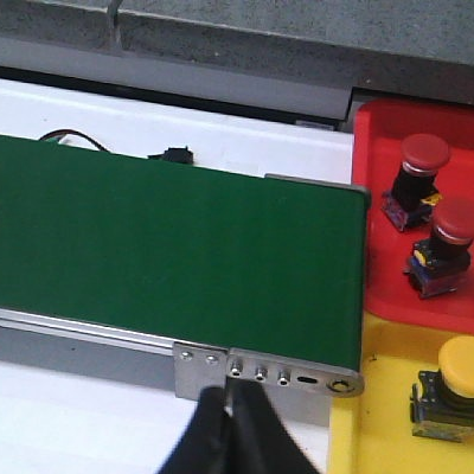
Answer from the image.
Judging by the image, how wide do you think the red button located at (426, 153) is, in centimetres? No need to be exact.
approx. 4 cm
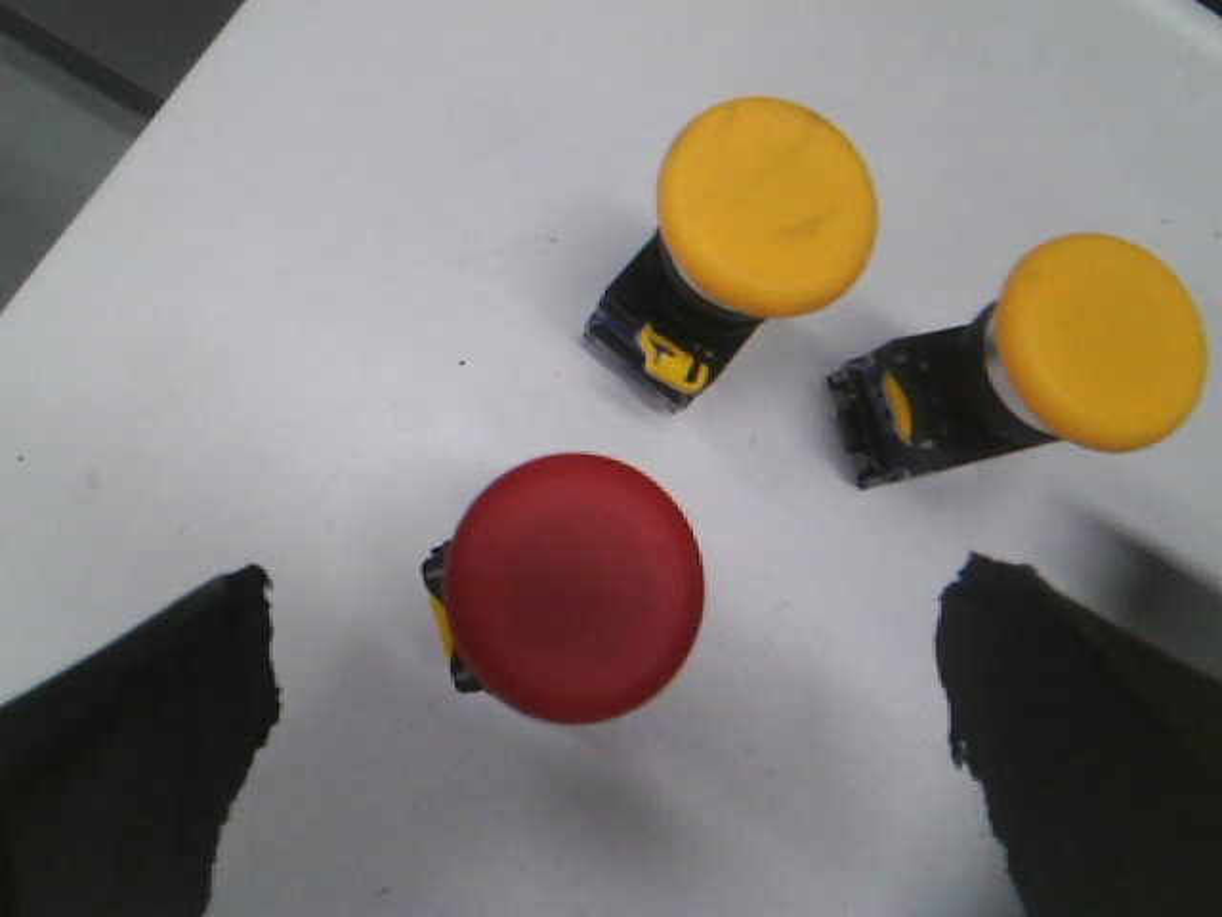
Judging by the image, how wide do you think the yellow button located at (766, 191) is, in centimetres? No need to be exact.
approx. 4 cm
